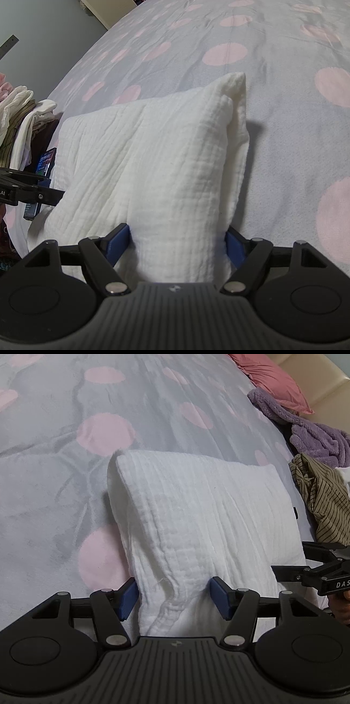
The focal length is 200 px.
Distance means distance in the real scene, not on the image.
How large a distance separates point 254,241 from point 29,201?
0.672 feet

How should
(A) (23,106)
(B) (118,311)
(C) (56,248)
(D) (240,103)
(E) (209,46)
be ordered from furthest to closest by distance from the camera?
(A) (23,106)
(E) (209,46)
(D) (240,103)
(C) (56,248)
(B) (118,311)

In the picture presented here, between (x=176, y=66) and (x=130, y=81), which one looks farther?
(x=130, y=81)

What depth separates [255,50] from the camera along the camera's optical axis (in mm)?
234

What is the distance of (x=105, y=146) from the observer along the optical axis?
6.43 inches

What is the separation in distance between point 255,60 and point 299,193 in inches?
7.58

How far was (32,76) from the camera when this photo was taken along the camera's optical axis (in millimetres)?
1296

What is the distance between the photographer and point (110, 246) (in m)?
0.090

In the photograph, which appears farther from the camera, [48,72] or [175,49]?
[48,72]

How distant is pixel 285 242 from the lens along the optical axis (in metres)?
0.126

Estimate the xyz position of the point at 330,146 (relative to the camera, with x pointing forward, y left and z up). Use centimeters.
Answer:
(13.6, -13.6, 2.6)

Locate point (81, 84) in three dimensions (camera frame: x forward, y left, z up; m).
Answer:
(0.537, 0.296, 0.287)

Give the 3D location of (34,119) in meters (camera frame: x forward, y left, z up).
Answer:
(0.403, 0.354, 0.143)

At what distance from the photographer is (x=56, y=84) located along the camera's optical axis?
1.514 m

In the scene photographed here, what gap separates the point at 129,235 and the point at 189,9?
2.125 ft

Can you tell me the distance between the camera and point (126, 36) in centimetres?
58.6

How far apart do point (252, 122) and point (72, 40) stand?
221.5 cm

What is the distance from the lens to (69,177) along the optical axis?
0.599 feet

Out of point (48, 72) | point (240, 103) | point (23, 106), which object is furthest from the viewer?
point (48, 72)

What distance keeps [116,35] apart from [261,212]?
0.919 meters

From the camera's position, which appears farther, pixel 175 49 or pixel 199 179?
pixel 175 49

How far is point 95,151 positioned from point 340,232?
212mm

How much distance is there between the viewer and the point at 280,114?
17.4 cm
